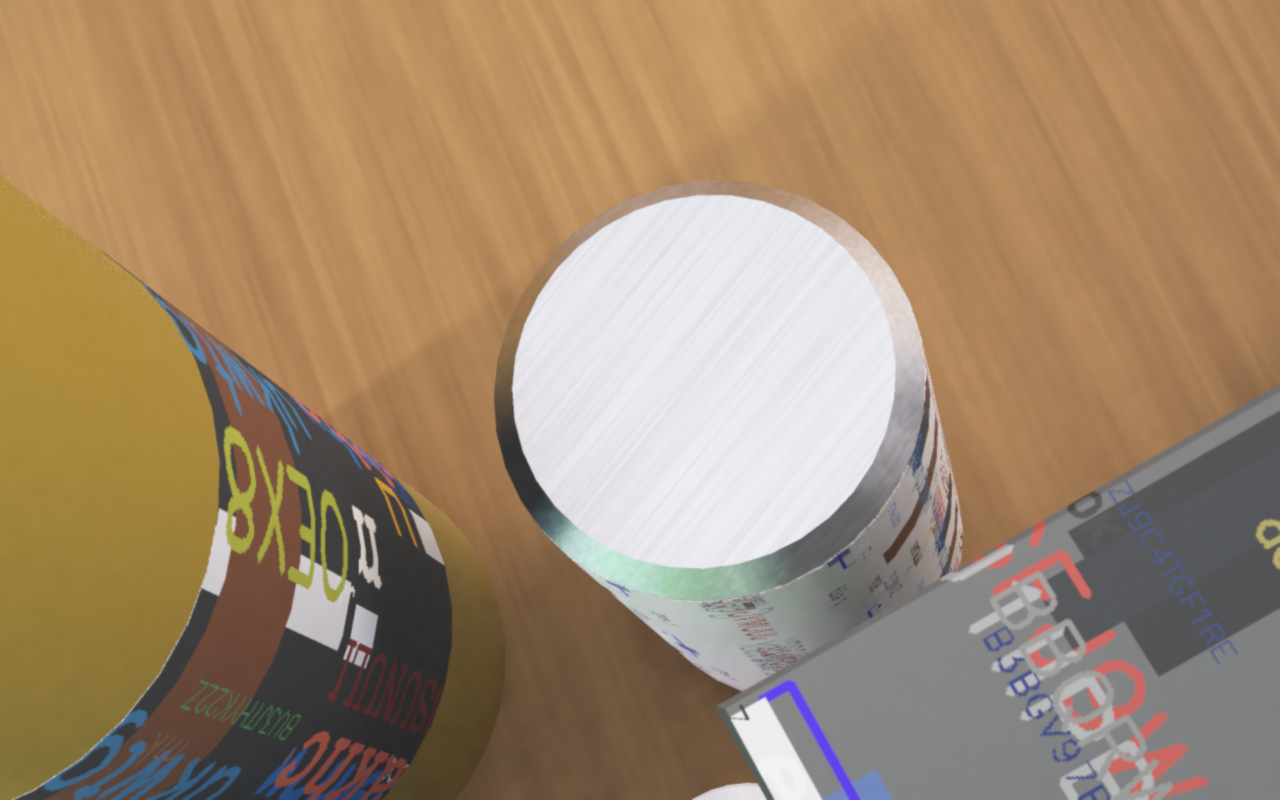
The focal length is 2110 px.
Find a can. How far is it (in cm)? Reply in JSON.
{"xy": [729, 423], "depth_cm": 31.3}
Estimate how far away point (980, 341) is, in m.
0.43
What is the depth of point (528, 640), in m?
0.44
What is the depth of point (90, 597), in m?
0.26
